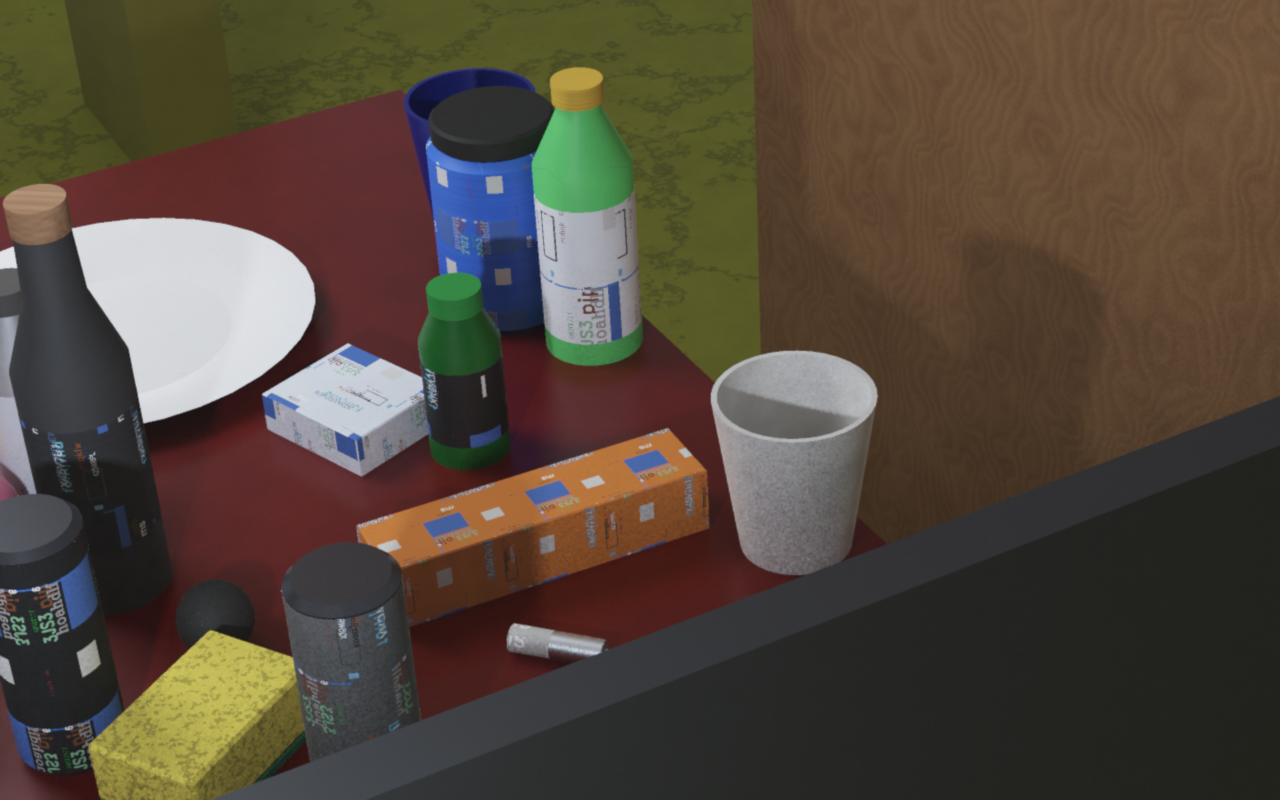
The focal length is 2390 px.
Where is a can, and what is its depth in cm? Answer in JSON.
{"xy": [350, 646], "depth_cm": 104.0}
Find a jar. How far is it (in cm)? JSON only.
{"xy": [490, 196], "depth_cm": 140.6}
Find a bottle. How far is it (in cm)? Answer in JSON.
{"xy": [82, 405], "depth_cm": 118.1}
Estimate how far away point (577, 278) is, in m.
1.40
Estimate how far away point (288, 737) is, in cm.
114.4
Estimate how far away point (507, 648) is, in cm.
120.4
